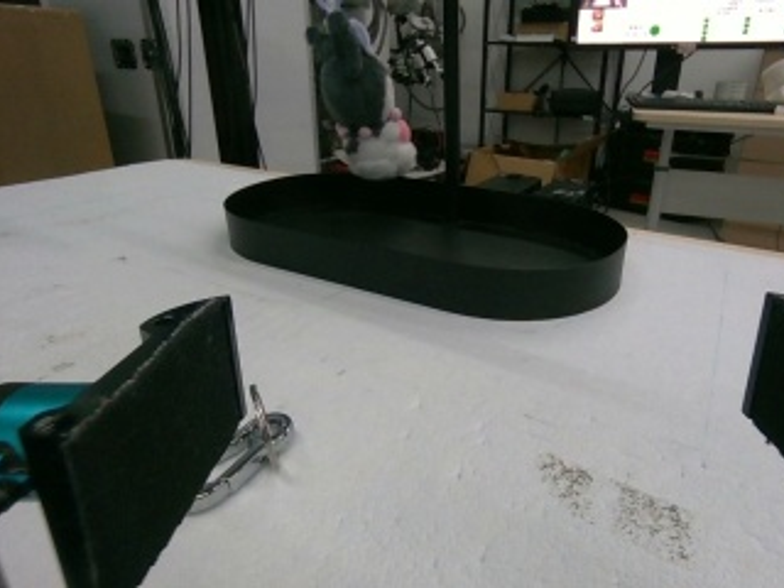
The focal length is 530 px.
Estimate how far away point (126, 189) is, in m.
0.54
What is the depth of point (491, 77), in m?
3.21
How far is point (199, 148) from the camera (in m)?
1.58
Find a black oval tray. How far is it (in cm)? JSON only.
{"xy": [474, 251], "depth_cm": 38.6}
